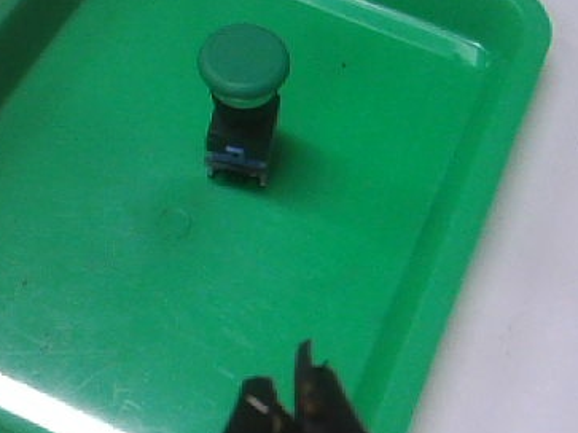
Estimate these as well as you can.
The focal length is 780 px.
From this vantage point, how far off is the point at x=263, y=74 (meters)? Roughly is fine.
0.32 meters
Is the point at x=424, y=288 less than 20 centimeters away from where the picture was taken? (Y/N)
N
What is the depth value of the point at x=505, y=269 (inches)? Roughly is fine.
14 inches
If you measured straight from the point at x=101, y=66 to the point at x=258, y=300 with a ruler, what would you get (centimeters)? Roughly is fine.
15 centimeters
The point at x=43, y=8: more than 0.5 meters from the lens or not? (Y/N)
N
